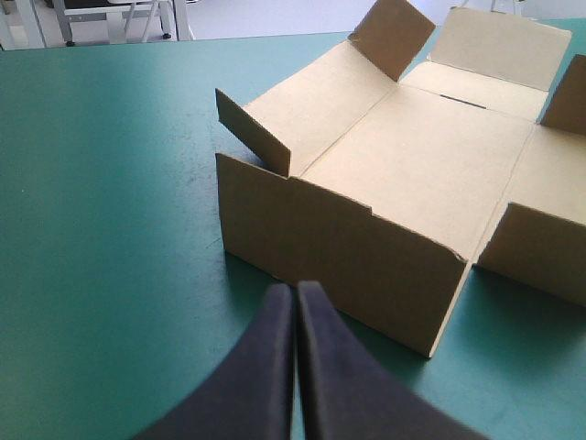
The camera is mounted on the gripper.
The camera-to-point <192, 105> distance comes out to 57.5 centimeters.
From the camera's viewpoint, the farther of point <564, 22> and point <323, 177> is point <564, 22>.
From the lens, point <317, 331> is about 9.0 centimeters away.
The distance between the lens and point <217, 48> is 72.8 centimeters.
